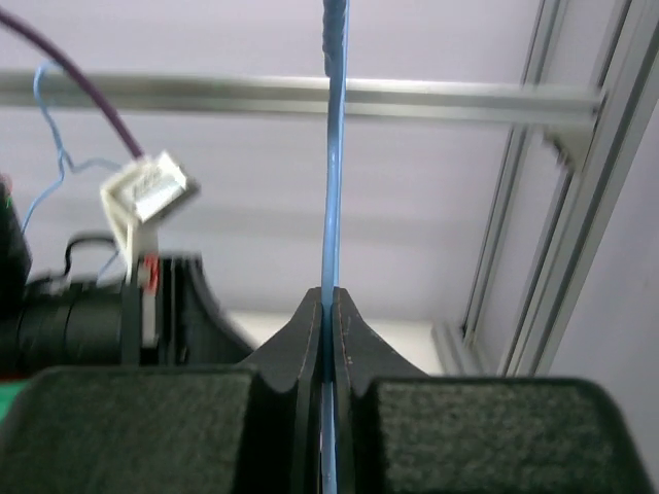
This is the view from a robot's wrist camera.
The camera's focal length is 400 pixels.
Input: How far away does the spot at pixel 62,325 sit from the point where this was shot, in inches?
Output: 8.8 inches
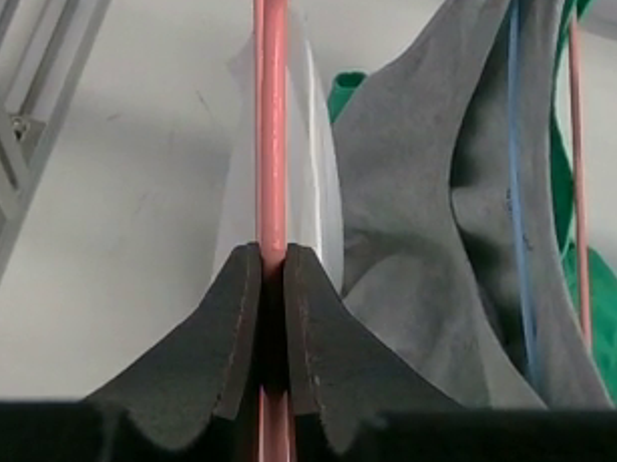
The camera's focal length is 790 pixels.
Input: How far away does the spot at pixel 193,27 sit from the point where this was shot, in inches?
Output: 26.4 inches
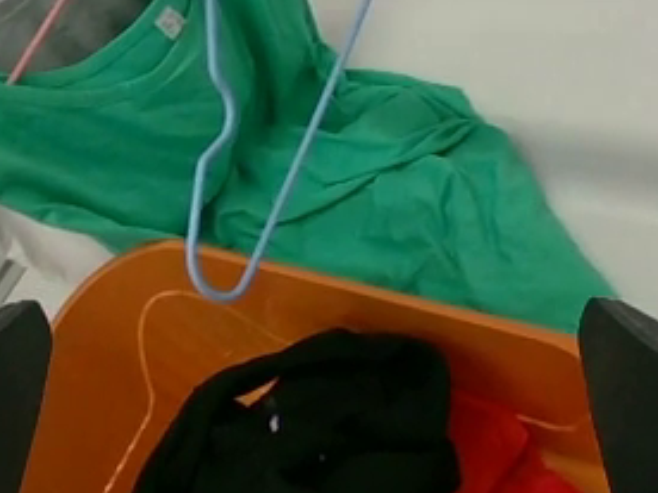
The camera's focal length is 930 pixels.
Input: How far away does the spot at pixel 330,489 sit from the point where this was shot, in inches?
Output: 15.7 inches
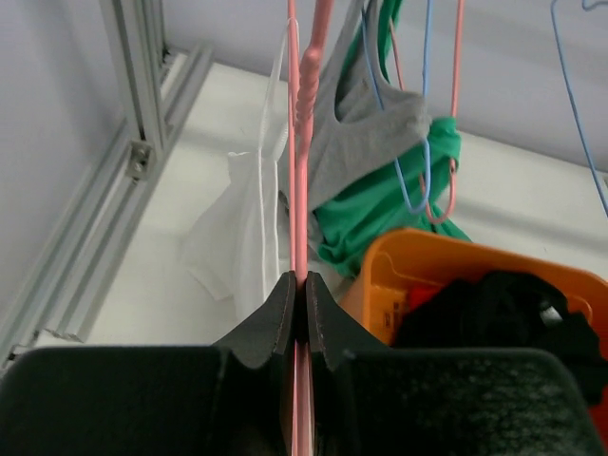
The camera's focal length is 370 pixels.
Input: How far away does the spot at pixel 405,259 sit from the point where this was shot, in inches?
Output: 20.4 inches
